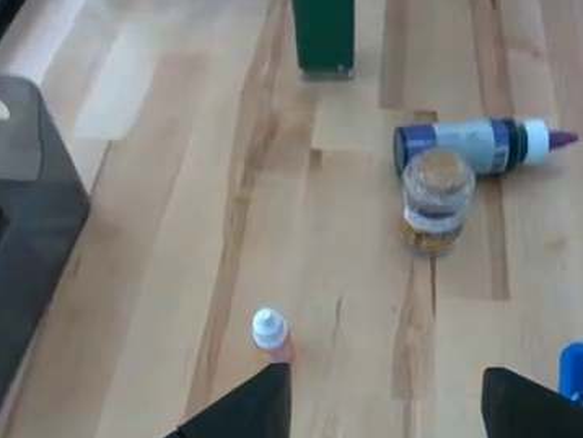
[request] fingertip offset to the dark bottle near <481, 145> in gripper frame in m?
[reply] Head 0.077 m right, 0.031 m up and 0.244 m forward.
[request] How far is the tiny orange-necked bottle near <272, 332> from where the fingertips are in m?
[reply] The gap is 0.157 m.
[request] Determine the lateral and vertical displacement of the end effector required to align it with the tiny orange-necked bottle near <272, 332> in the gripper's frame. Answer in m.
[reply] The alignment correction needed for the tiny orange-necked bottle near <272, 332> in the tool frame is 0.044 m left and 0.051 m down.
